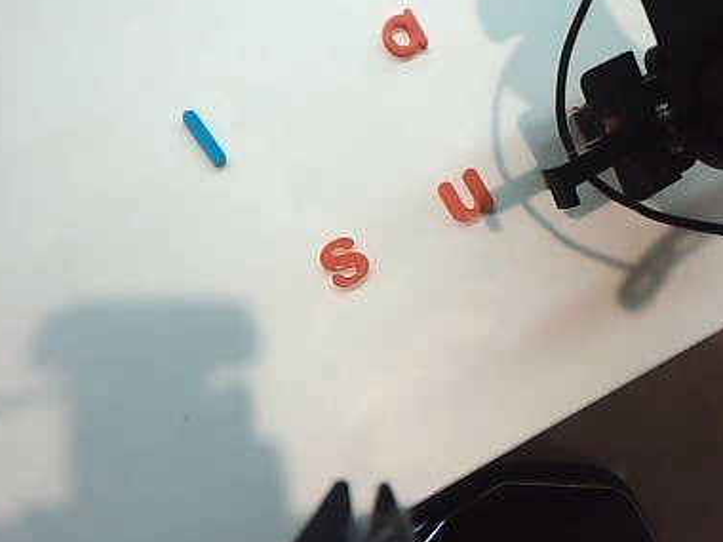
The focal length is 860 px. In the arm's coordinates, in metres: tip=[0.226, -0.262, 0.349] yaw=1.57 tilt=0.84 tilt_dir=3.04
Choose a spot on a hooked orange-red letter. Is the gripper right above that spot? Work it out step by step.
Hooked orange-red letter: at (349, 263)
Going straight down, the gripper lands at: (332, 477)
Error right in the image ≈ 0.001 m
Error up in the image ≈ 0.098 m
Image right, in the arm's axes = (cos(yaw), sin(yaw)) = (cos(1.57), sin(1.57)) = (0.001, 1.000)
Image up, in the arm's axes = (-sin(yaw), cos(yaw)) = (-1.000, 0.001)
Move = error right * image right + error up * image up = 0.001 * (0.001, 1.000) + 0.098 * (-1.000, 0.001) = (-0.098, 0.001) m
Goal = tip + move = (0.226, -0.262) + (-0.098, 0.001) = (0.128, -0.261) m
Length of the move = sqrt((-0.098)^2 + 0.001^2) = 0.098 m
Lined up (within 0.02 m)? 0.098 >= 0.02, so no
